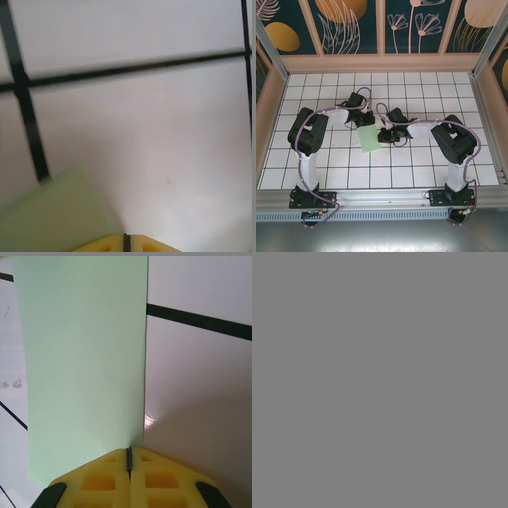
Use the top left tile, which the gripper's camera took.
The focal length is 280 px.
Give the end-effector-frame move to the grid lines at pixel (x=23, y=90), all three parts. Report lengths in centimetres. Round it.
Left 3cm, then up 5cm, then forward 0cm
